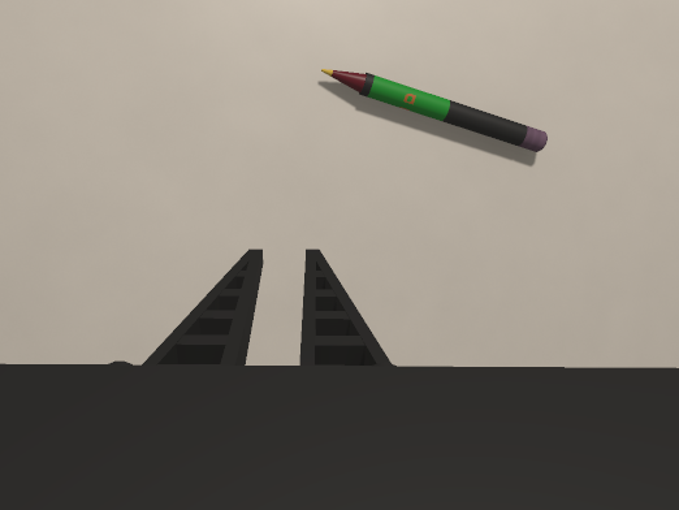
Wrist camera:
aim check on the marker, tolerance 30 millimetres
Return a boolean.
False

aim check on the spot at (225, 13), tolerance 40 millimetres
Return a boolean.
False

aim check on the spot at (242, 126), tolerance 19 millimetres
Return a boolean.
False

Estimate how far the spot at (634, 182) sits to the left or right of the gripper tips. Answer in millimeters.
right by 181

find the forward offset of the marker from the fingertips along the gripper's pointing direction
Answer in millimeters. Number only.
135

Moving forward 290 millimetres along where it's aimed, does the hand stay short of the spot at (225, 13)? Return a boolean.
False

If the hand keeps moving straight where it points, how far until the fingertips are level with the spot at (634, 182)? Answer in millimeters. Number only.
143

